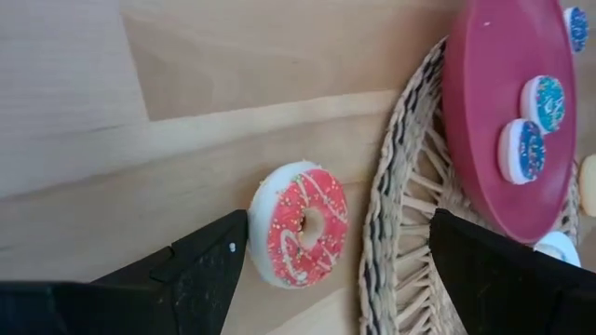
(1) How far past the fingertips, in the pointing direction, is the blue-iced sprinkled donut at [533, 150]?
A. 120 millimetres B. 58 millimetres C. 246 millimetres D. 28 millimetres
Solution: A. 120 millimetres
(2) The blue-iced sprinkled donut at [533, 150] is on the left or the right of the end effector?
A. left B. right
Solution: B. right
